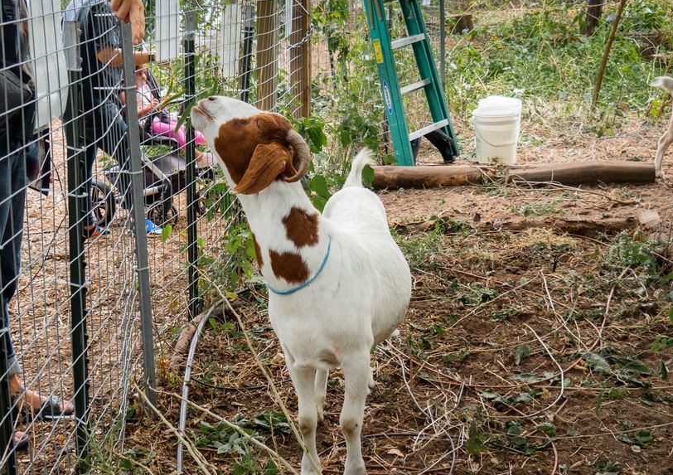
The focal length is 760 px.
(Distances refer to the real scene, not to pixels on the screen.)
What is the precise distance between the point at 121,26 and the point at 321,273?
115cm

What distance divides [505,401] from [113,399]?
1722 mm

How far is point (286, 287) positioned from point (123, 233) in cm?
82

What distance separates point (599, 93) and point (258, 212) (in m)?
8.01

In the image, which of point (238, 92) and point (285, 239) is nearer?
point (285, 239)

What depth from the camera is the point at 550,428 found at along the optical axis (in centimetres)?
323

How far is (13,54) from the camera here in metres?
2.46

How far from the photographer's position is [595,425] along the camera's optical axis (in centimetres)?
328

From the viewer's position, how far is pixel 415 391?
3582mm

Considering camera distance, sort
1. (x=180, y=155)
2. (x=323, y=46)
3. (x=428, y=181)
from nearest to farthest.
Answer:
(x=180, y=155), (x=428, y=181), (x=323, y=46)

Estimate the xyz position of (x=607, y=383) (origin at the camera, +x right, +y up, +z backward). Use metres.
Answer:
(1.26, -0.68, -3.61)

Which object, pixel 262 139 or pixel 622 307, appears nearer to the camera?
pixel 262 139

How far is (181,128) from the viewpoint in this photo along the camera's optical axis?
5692mm

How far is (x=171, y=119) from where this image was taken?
5278 millimetres

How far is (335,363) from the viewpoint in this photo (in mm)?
2833

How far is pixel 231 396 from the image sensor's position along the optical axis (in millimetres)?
3522

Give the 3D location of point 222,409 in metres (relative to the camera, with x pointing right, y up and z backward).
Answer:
(-0.52, -0.78, -3.44)

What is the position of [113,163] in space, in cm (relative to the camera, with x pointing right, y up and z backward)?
(-102, 34, -342)

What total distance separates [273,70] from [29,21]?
10.8 feet

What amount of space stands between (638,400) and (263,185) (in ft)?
6.71

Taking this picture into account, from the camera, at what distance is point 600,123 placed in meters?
8.79

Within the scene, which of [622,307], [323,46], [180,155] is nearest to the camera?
[622,307]
